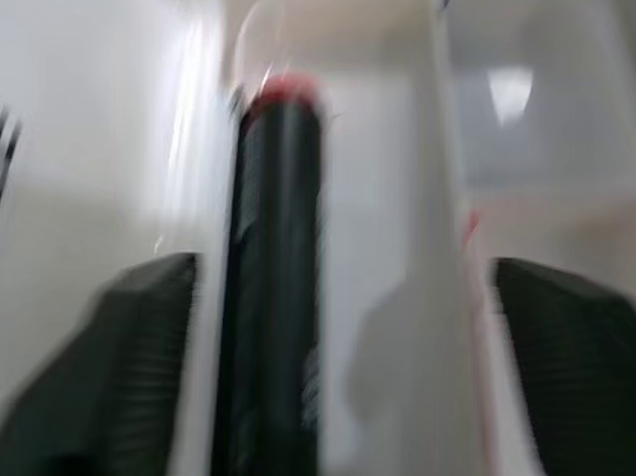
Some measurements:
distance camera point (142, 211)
5.2 in
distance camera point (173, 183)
5.4 in
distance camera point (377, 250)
5.4 in
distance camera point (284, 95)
5.3 in
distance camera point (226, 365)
4.6 in
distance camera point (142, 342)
2.9 in
